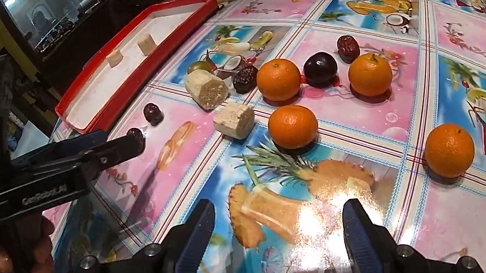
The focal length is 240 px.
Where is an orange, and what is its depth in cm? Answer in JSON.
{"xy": [450, 151], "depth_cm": 11.5}
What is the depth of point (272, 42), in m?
0.26
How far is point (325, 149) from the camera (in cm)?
16.7
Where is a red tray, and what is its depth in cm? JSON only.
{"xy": [94, 72], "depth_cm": 33.9}
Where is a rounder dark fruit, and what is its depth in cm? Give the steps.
Position in the image: (319, 67)
Edges: (303, 69), (337, 69)
Size in the image = 337 - 303 = 34 px
Real size ≈ 2.9 cm
Distance from the camera = focal length × real size / size in the image = 240 × 2.9 / 34 = 20.5 cm
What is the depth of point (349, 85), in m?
0.20
